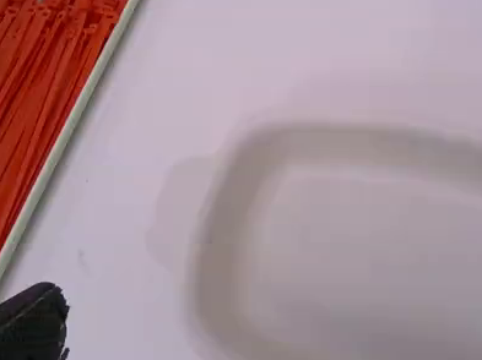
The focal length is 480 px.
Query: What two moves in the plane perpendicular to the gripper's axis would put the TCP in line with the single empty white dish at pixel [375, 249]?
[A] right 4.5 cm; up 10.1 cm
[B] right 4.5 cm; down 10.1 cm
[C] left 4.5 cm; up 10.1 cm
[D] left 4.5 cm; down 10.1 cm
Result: B
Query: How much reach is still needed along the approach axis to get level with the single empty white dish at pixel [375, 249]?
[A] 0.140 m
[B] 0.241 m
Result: A
